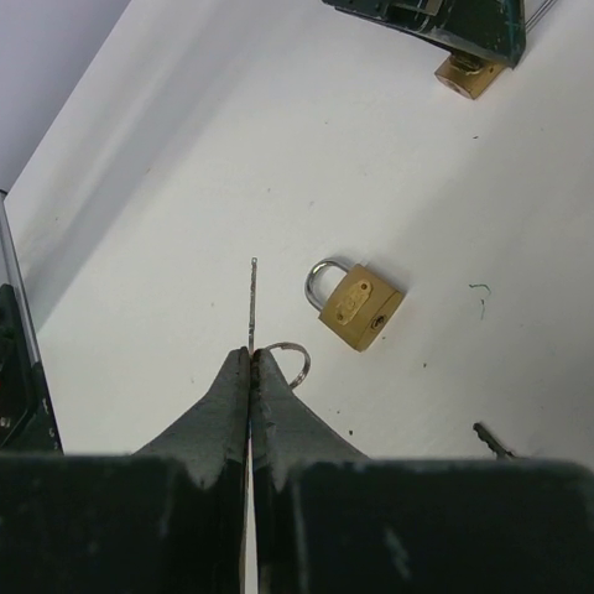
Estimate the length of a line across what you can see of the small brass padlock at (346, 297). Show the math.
Real size ≈ 3.5 cm
Edge pixels: (327, 325), (367, 270)
Size in the image = √((367 − 327)² + (325 − 270)²) = 68 px
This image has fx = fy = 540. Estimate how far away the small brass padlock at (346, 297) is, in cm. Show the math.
Distance = focal length × real size ÷ size in the image = 540 × 3.5 ÷ 68 = 27.8 cm
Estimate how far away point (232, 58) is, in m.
0.453
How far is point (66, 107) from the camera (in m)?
0.684
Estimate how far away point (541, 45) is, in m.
0.265
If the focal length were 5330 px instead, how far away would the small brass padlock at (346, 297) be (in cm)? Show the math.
Distance = focal length × real size ÷ size in the image = 5330 × 3.5 ÷ 68 = 274.3 cm
